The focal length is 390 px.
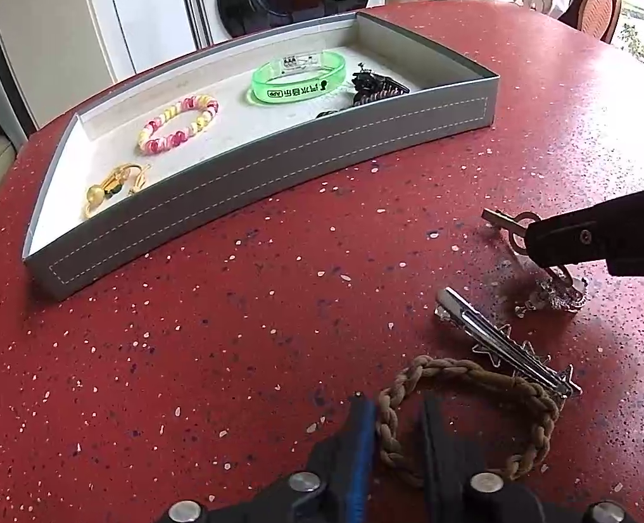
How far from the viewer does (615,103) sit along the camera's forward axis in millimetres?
250

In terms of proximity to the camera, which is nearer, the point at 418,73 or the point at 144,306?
the point at 144,306

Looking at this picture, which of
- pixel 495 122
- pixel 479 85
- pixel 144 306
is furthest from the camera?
pixel 495 122

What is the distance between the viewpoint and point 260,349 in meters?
0.15

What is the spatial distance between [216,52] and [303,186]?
0.703ft

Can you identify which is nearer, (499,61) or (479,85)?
(479,85)

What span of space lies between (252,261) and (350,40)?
290 millimetres

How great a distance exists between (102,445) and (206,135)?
209 mm

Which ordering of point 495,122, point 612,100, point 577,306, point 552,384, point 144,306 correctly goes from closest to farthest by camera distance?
point 552,384 → point 577,306 → point 144,306 → point 495,122 → point 612,100

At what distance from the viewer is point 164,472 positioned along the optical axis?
4.85 inches

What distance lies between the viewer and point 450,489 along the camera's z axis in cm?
6.9

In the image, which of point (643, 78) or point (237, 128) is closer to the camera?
point (237, 128)

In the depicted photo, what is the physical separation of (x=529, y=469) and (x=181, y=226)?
191 millimetres

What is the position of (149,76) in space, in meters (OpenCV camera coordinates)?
(-0.167, -0.172, 0.311)

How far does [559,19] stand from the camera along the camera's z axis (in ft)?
2.22

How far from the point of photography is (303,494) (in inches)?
2.76

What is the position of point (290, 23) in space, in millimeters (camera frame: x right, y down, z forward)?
(-141, -791, 1131)

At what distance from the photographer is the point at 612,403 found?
10.8 centimetres

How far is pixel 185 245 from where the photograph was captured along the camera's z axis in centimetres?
19.7

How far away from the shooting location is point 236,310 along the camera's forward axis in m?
0.16

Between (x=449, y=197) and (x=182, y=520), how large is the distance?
0.584 ft

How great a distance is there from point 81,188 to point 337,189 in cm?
21.1

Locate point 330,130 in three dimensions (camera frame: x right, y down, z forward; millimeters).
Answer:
(3, -67, 193)
